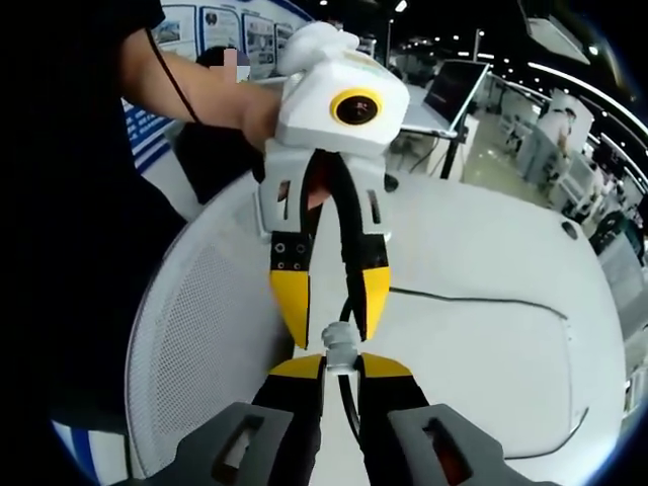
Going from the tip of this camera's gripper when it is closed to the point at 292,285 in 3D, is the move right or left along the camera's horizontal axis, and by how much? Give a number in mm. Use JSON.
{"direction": "left", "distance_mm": 27}

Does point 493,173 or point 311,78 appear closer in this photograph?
point 311,78

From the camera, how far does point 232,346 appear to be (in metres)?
0.239

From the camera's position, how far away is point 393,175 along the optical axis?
0.551 metres

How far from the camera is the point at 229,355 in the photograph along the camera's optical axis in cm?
22.9

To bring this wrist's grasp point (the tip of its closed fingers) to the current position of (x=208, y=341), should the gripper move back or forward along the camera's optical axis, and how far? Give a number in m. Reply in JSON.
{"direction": "forward", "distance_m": 0.084}

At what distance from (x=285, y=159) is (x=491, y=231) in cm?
52.0

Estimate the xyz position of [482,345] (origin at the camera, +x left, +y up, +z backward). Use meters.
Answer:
(-0.241, -0.152, -0.261)

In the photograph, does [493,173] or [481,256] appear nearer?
[481,256]

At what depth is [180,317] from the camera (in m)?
0.186

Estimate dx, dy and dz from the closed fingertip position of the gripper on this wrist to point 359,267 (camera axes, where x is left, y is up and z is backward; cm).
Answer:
(-1.3, 5.2, -0.8)

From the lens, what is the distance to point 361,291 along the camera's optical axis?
0.439ft

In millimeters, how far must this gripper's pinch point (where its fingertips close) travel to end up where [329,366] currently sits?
20

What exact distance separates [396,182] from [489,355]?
0.432m

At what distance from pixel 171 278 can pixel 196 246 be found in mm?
51

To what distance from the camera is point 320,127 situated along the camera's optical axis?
4.16 inches

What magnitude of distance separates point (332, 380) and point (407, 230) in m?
0.314

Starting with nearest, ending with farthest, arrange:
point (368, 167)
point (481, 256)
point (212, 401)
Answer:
point (368, 167)
point (212, 401)
point (481, 256)

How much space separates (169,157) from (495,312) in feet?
6.060

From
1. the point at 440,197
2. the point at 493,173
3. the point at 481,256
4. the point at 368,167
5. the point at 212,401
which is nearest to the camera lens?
the point at 368,167

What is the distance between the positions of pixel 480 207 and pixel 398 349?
46.3cm

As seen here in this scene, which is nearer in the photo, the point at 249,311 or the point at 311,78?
the point at 311,78

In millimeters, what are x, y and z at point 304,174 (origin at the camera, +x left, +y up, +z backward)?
(19, 49, -130)

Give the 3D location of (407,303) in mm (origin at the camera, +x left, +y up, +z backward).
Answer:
(-117, -81, -319)

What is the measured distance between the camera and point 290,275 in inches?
4.67

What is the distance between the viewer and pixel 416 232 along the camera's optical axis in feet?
1.366

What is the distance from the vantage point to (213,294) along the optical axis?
233mm
